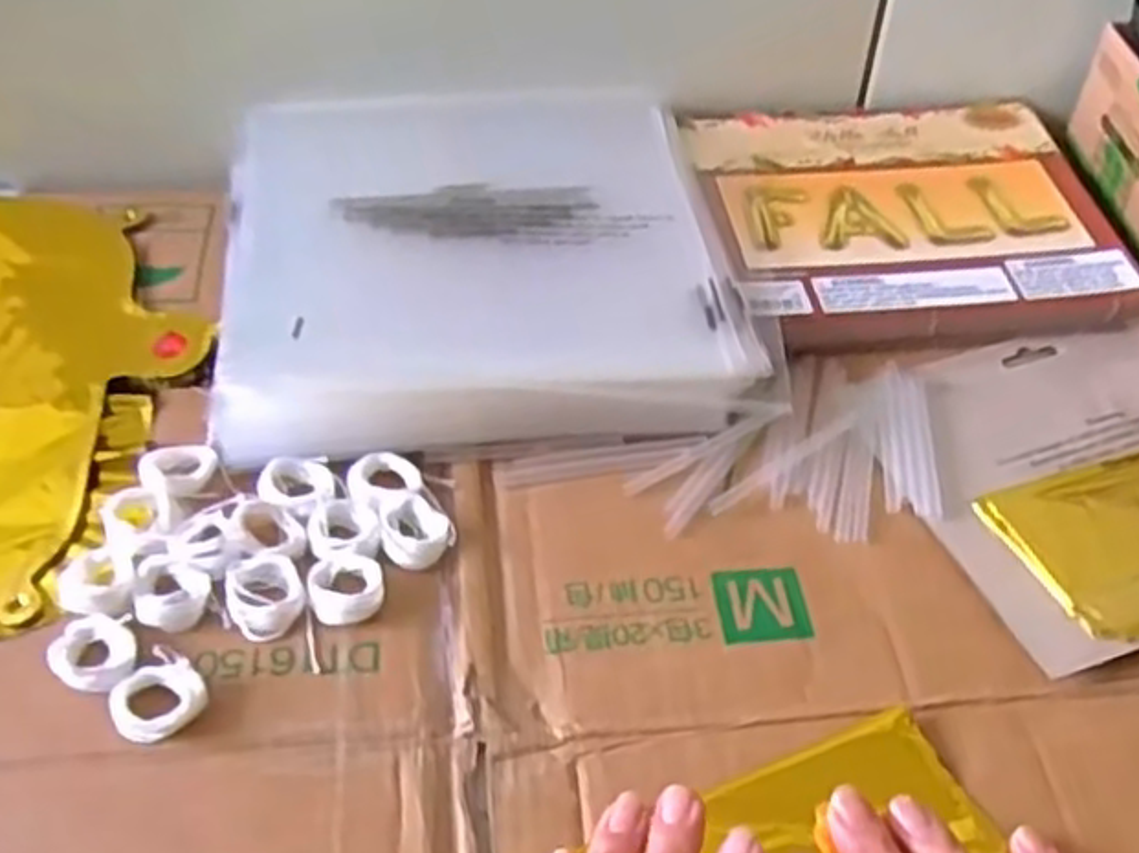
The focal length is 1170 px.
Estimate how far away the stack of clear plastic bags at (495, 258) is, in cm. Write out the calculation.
Edge pixels: (213, 369), (777, 333)
Actual span: about 26.0 cm
Apparent span = sqrt((777 - 213)^2 + (369 - 333)^2) = 565 px
Distance from the camera = focal length * actual span / apparent span = 1170 * 26.0 / 565 = 53.8 cm
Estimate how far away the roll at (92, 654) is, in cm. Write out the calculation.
Edge pixels: (45, 653), (138, 653)
Actual span: about 3.2 cm
Apparent span = 138 - 45 = 93 px
Distance from the camera = focal length * actual span / apparent span = 1170 * 3.2 / 93 = 40.3 cm
